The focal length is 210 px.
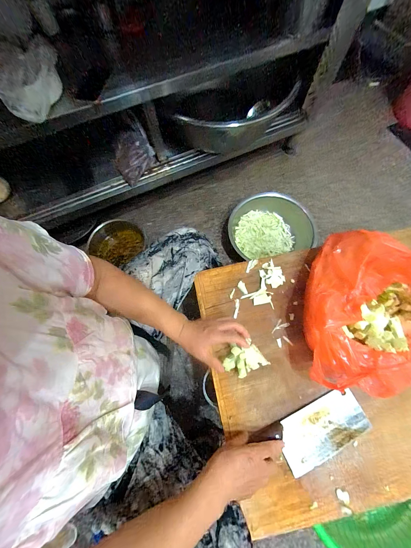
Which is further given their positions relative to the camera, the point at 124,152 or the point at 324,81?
the point at 324,81

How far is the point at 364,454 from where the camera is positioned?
0.408 meters

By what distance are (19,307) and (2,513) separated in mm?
161

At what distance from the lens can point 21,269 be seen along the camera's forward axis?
21.4 centimetres

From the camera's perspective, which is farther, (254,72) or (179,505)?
(254,72)

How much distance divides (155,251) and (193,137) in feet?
1.891

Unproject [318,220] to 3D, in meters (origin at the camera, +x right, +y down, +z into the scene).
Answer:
(0.555, -0.262, 1.029)

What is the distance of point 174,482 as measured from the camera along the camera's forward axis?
0.376 metres

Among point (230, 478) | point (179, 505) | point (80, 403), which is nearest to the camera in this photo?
point (80, 403)

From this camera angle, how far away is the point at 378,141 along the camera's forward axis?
45.23 inches

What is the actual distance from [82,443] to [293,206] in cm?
99.6

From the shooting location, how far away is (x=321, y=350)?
1.275 feet

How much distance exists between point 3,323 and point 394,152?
163.8cm

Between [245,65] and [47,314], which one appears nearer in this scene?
[47,314]

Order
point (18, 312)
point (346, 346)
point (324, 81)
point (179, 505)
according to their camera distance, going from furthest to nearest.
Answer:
1. point (324, 81)
2. point (346, 346)
3. point (179, 505)
4. point (18, 312)

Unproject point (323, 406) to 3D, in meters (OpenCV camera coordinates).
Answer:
(0.246, 0.277, 0.436)

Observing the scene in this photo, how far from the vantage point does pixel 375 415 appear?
0.432m

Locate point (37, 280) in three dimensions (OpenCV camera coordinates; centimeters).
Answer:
(-18.4, 0.7, 23.0)

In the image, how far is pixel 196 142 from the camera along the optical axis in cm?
83.3

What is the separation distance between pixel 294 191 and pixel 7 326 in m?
1.175

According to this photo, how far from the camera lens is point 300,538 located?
2.105 ft

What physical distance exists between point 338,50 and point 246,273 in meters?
0.941

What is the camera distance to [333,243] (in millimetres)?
479
